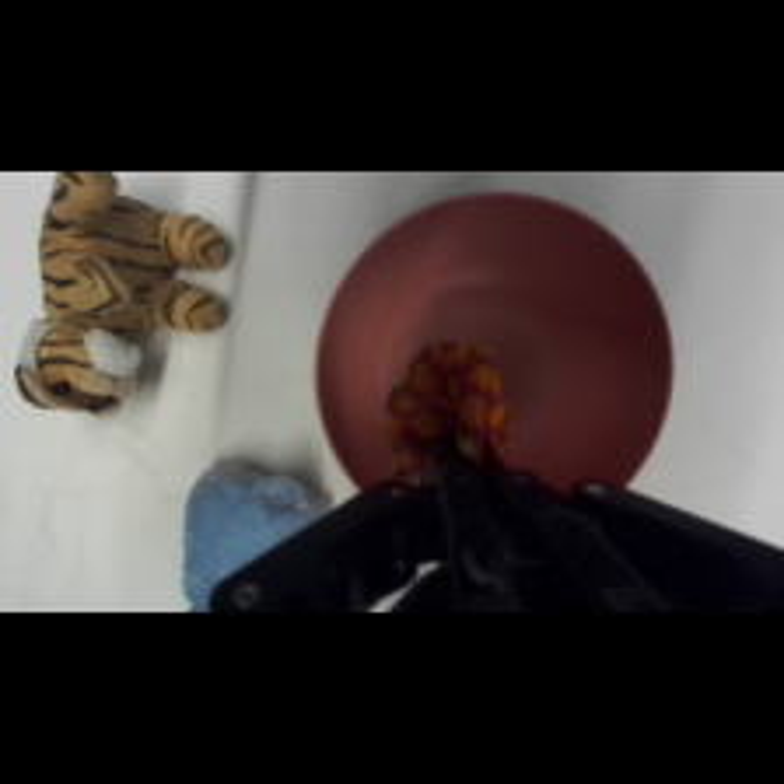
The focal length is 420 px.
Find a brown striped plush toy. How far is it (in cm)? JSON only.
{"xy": [110, 264], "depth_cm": 20.3}
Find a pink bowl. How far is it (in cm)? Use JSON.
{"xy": [575, 330], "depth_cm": 23.9}
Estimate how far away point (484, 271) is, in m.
0.25
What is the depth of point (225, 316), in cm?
26.5
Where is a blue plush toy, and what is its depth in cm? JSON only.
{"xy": [236, 516], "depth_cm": 22.5}
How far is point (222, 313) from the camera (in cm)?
25.9
